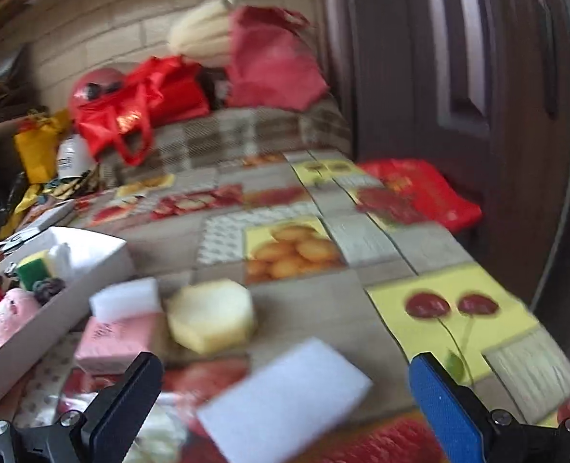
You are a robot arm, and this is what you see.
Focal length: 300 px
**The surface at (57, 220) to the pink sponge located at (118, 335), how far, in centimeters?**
47.6 cm

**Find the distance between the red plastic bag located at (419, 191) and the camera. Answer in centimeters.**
67.3 cm

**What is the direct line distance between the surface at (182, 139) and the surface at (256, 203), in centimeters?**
45.7 cm

